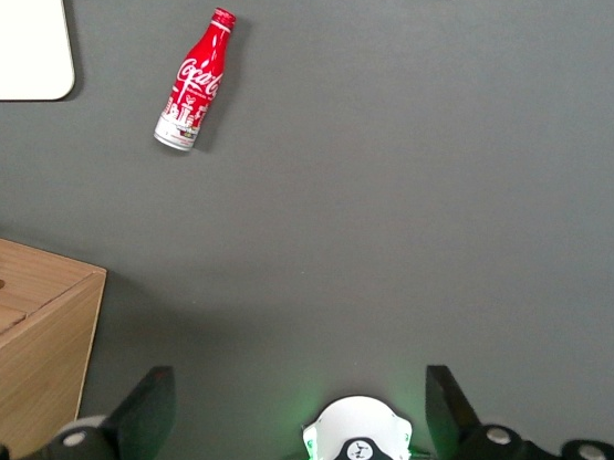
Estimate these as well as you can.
Locate the wooden cabinet with one point.

19,338

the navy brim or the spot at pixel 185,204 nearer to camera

navy brim not found

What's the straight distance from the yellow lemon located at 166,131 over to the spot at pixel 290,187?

no yellow lemon in view

Point to the red soda bottle, then give the depth in cm.

195,81, 57.0 centimetres

